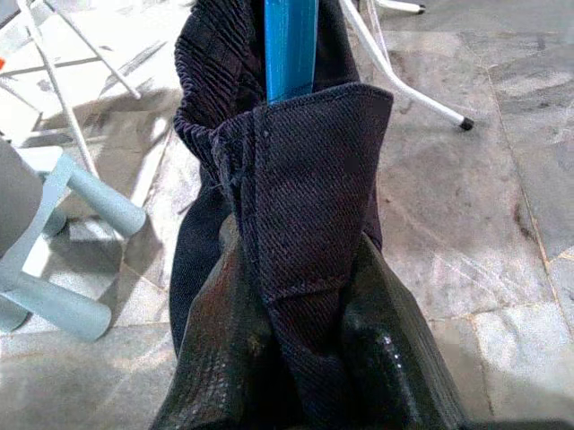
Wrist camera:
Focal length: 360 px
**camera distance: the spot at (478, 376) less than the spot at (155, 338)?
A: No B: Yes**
B

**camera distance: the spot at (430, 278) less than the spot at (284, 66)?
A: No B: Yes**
A

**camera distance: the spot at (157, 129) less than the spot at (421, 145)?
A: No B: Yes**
A

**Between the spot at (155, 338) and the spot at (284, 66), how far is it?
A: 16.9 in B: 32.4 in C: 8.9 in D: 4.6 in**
B

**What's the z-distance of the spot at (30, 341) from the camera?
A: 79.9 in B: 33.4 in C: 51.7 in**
B

